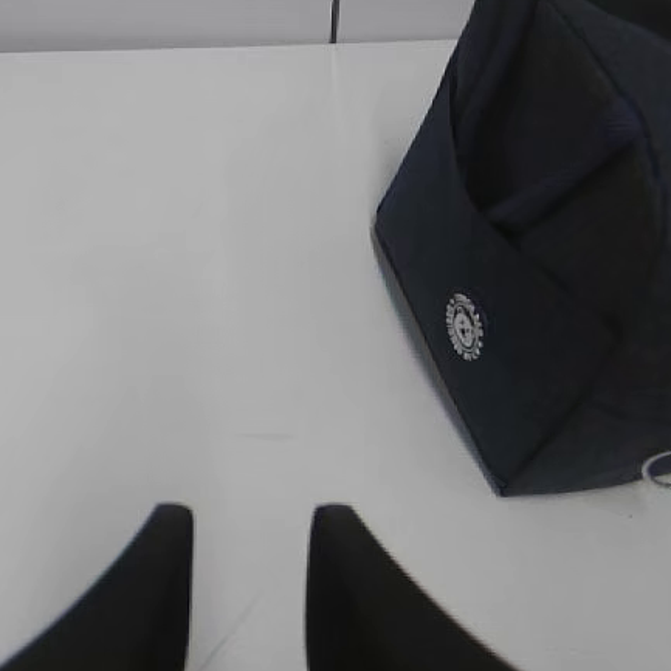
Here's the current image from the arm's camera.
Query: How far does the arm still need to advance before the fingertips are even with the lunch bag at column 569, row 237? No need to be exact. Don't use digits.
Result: Two hundred six millimetres
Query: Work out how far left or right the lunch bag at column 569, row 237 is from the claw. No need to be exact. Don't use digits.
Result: Right by one hundred thirty-one millimetres
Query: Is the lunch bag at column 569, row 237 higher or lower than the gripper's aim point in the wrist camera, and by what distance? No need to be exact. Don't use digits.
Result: Up by one millimetre
